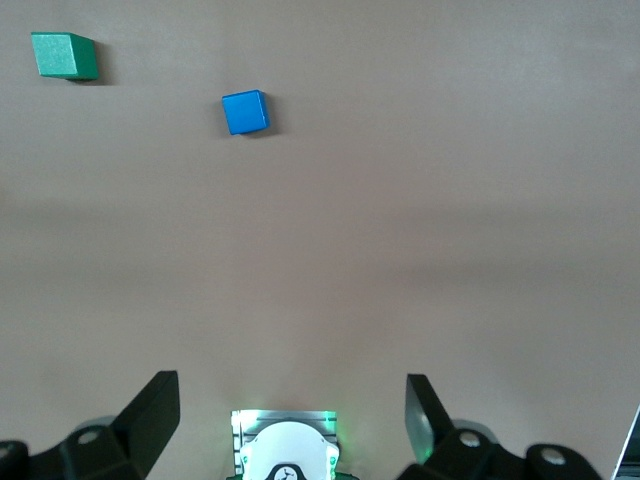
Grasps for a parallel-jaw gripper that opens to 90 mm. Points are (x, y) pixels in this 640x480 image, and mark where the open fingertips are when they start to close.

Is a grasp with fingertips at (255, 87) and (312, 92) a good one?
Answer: No

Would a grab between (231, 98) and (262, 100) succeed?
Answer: No

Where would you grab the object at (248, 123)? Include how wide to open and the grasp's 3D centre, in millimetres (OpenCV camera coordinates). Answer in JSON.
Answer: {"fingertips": [[223, 117], [275, 107]], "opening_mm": 74, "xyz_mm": [-102, -178, 534]}

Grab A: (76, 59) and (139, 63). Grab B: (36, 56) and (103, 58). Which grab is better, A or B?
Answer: B

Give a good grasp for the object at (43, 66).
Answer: [[63, 25], [74, 89]]

